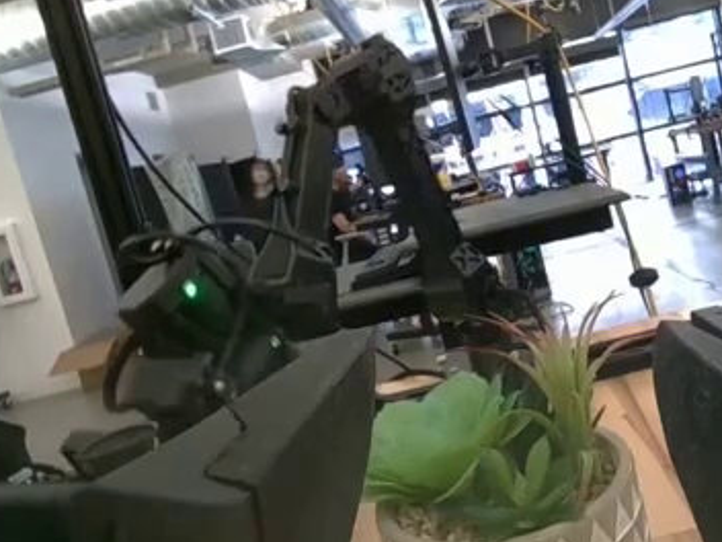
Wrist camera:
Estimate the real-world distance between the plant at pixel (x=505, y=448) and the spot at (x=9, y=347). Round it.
5.8 m

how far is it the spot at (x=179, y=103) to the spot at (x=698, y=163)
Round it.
4.2 m

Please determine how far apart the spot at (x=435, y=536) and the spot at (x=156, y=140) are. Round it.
5.6 m

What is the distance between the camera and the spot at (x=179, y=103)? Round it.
5.6 m

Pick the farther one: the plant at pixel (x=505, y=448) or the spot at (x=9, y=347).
the spot at (x=9, y=347)

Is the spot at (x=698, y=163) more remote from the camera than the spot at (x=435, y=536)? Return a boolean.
true

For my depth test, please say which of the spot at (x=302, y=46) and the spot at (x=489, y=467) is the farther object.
the spot at (x=302, y=46)

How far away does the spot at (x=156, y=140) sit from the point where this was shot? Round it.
5.5 m

